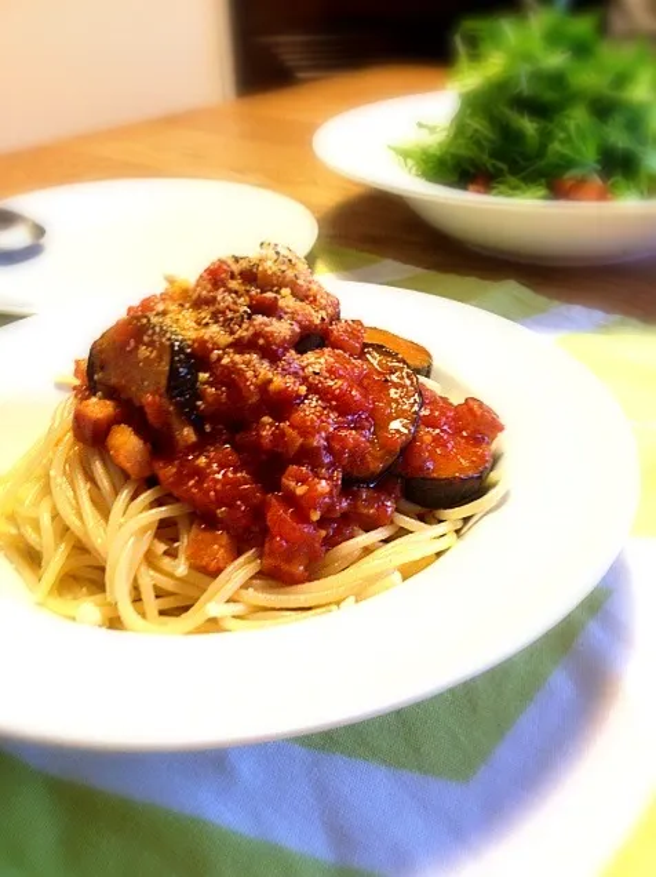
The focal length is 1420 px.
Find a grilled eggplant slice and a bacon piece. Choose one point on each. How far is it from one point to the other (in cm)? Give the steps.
Grilled eggplant slice: at (389, 412), depth ≈ 48.2 cm
Bacon piece: at (130, 451), depth ≈ 48.8 cm
Offset across the image ≈ 8.9 cm
Depth offset = 48.8 - 48.2 = 0.6 cm
Straight-line distance = √(offset across the image² + depth offset²) = √(8.9² + 0.6²) = 8.9 cm
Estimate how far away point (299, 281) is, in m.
0.500
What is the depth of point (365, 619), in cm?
40.8
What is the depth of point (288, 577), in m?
0.475
